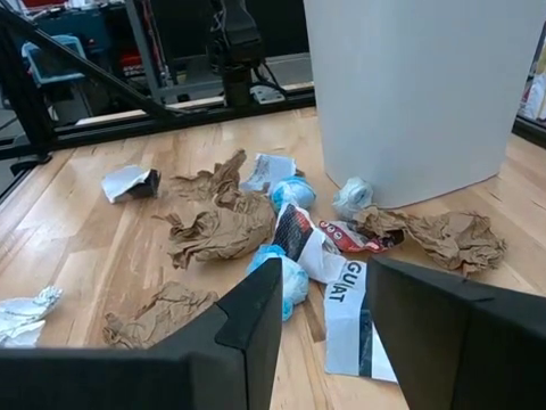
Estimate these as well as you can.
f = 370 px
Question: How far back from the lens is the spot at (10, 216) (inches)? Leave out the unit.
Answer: 19.2

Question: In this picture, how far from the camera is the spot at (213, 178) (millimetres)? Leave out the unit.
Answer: 432

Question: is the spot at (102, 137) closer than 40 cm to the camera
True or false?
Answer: false

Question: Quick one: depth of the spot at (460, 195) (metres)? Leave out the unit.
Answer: 0.393

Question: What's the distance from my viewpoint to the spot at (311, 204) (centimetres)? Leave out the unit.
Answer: 39.7

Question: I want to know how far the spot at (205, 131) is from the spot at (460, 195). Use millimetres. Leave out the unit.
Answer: 444

